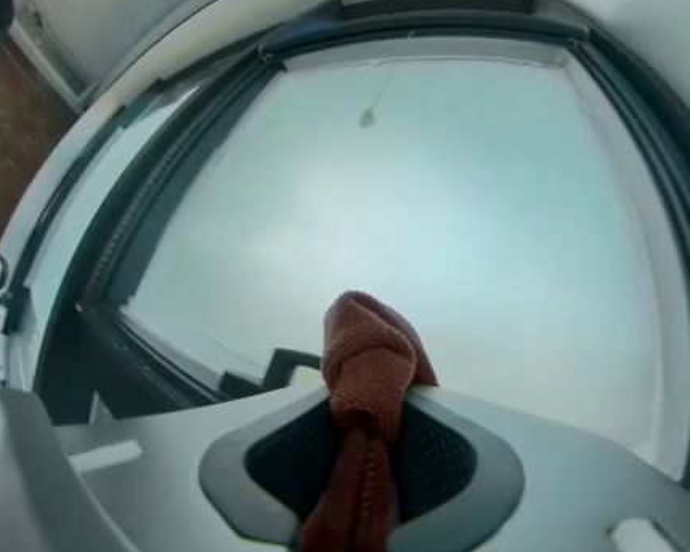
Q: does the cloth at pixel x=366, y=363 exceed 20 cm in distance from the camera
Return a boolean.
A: False
